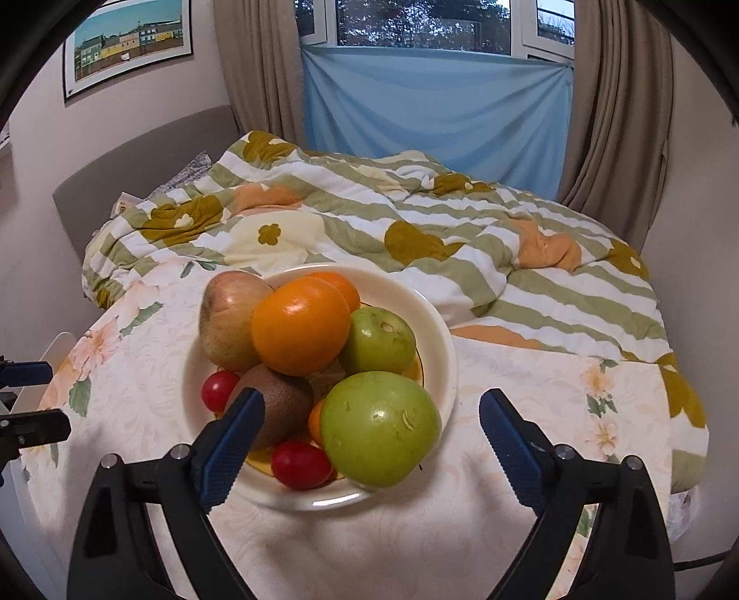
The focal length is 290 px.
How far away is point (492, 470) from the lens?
152mm

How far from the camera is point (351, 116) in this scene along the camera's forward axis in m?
1.196

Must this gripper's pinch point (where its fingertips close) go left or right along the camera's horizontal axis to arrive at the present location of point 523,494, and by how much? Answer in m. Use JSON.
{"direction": "right", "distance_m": 0.047}

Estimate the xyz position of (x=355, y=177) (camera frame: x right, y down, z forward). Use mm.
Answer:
(-45, -425, 803)

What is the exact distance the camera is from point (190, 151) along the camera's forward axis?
1.038 meters

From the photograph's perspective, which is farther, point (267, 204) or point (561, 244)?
point (267, 204)

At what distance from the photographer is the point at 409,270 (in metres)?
0.514

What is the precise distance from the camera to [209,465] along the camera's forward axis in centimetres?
6.4

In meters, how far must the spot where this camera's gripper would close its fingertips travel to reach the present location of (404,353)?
0.048

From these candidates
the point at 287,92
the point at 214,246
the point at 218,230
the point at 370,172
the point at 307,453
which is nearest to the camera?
the point at 307,453

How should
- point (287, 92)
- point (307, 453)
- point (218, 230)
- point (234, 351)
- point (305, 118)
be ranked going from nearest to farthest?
point (307, 453)
point (234, 351)
point (218, 230)
point (287, 92)
point (305, 118)

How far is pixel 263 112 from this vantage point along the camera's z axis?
1.106 meters

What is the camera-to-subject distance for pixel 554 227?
0.720 m

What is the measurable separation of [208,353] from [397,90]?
139.8 centimetres

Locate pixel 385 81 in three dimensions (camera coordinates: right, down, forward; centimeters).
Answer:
(7.2, -111.2, 100.4)

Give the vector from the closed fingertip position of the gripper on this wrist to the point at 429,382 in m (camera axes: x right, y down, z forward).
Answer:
(0.039, 0.009, 0.058)

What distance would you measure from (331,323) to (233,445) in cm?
7.8

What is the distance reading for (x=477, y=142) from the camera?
1.060m

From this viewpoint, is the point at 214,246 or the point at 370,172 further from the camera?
the point at 370,172

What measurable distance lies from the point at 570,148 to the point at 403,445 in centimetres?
128.7

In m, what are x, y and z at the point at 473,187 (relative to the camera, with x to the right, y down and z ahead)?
(0.374, -0.464, 0.905)

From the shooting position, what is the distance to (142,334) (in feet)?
0.796

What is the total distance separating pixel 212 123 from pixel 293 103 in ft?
1.546

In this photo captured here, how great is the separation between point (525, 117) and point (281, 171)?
1.048 m

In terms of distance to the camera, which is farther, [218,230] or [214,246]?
[218,230]

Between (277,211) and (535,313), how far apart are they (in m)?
0.691

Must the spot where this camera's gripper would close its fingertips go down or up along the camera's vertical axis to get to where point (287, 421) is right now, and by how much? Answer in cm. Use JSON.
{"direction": "down", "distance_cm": 2.3}
